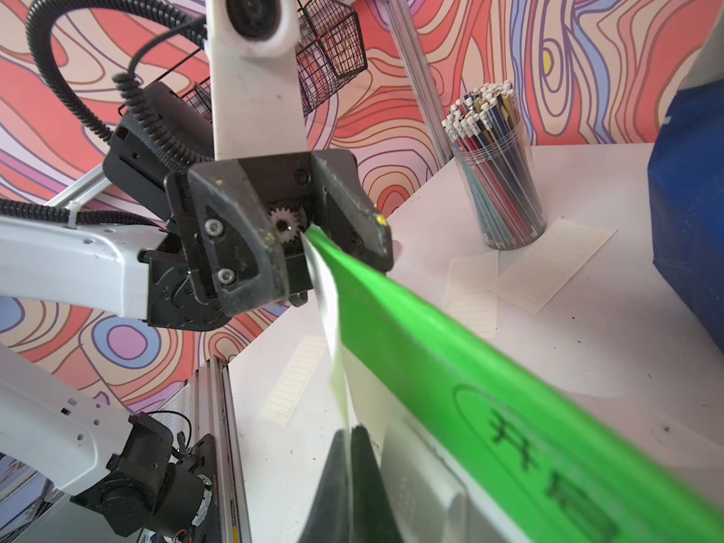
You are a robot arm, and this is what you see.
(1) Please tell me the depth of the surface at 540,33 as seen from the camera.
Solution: Around 19 in.
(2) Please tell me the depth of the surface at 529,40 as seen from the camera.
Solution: Around 20 in.
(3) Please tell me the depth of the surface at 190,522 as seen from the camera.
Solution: Around 14 in.
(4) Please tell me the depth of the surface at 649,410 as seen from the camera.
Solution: Around 10 in.
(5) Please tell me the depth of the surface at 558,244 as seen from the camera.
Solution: Around 16 in.
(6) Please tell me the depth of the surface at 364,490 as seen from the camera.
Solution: Around 3 in.
